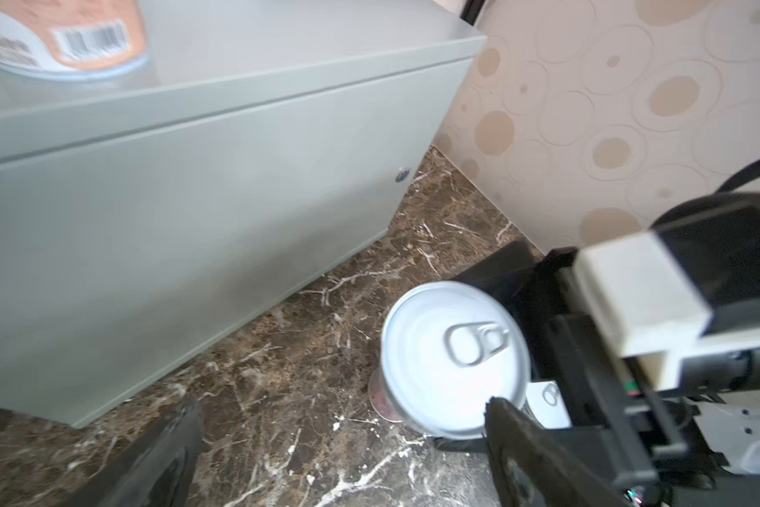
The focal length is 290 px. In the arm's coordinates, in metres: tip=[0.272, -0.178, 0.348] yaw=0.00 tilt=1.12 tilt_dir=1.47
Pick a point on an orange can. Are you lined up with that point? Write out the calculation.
Orange can: pixel (45, 35)
Where the gripper would land if it went straight down: (284, 464)
Error right in the picture ≈ -0.136 m
Error up in the picture ≈ 0.129 m
Picture right, in the arm's axes = (cos(yaw), sin(yaw)) = (cos(0.00), sin(0.00)) = (1.000, 0.000)
Picture up, in the arm's axes = (-sin(yaw), cos(yaw)) = (0.000, 1.000)
Move = error right * picture right + error up * picture up = -0.136 * (1.000, 0.000) + 0.129 * (0.000, 1.000) = (-0.136, 0.129) m
New position = tip + move = (0.272, -0.178) + (-0.136, 0.129) = (0.136, -0.049) m
Distance to move = sqrt((-0.136)^2 + 0.129^2) = 0.187 m
Lined up (within 0.02 m)? 0.187 >= 0.02, so no
